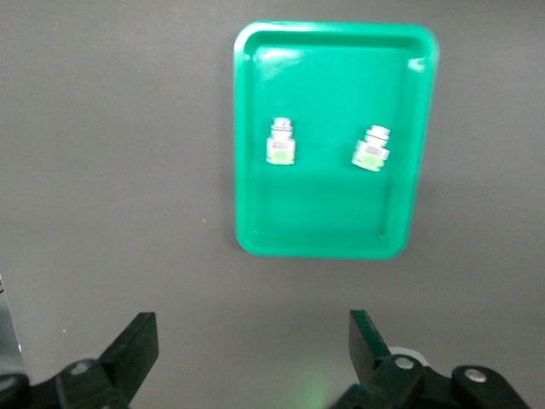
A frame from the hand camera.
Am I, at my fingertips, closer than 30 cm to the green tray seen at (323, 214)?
Nope
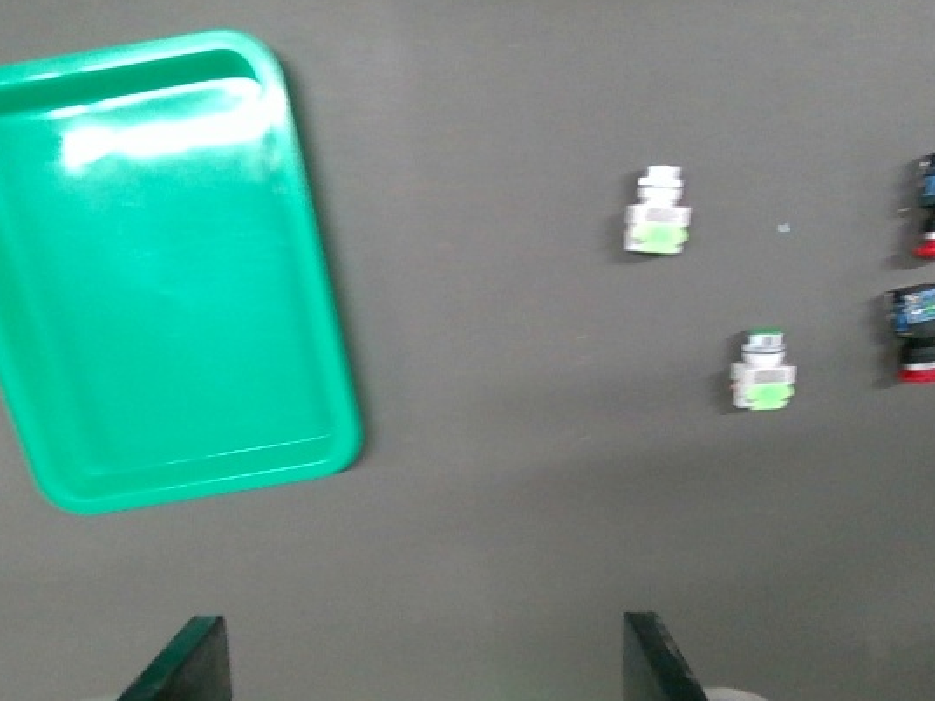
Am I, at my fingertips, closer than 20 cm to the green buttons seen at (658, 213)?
Nope
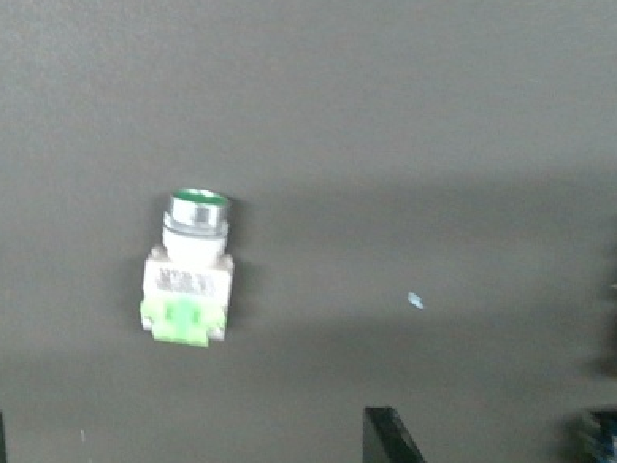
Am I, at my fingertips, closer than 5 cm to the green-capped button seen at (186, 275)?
Nope
